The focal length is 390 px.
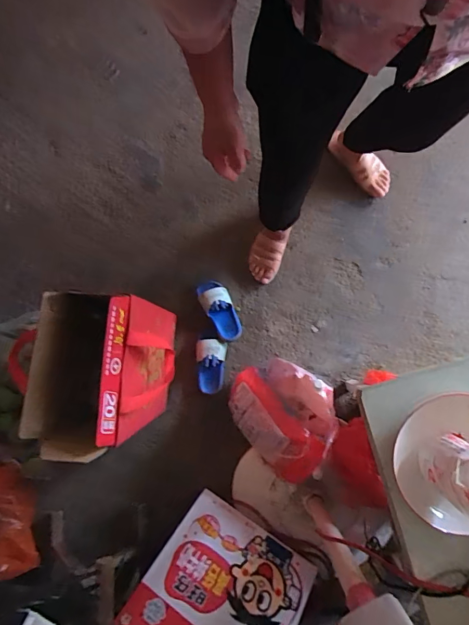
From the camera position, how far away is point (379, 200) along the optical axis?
3.761ft

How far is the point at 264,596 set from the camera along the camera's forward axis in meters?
0.895

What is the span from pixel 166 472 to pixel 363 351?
652mm

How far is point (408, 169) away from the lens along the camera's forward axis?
1.159m

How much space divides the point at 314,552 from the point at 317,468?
295mm

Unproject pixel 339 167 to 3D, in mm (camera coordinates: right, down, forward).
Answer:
(316, -437, 1144)

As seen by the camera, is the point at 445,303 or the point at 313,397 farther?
the point at 445,303

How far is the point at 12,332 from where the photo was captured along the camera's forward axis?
111.9cm

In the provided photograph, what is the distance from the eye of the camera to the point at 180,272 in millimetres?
1177

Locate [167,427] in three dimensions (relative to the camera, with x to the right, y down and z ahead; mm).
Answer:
(-191, 330, 1117)

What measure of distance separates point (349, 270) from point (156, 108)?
31.10 inches

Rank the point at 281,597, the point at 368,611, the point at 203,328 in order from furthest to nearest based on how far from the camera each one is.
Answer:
1. the point at 203,328
2. the point at 281,597
3. the point at 368,611

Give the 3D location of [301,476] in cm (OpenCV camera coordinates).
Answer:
(16.7, 40.7, 96.3)

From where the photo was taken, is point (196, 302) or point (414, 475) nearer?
point (414, 475)

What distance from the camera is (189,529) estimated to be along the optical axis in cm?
96.9

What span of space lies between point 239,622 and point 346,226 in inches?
40.79

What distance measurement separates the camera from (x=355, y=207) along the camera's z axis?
1148mm

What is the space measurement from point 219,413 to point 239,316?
29.3 cm

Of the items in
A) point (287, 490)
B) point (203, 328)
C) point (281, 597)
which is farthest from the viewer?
point (203, 328)

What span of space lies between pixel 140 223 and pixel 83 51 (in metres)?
0.654

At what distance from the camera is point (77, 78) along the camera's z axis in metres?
1.271

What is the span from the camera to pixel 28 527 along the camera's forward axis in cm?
104.1

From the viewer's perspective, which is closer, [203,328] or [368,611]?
[368,611]
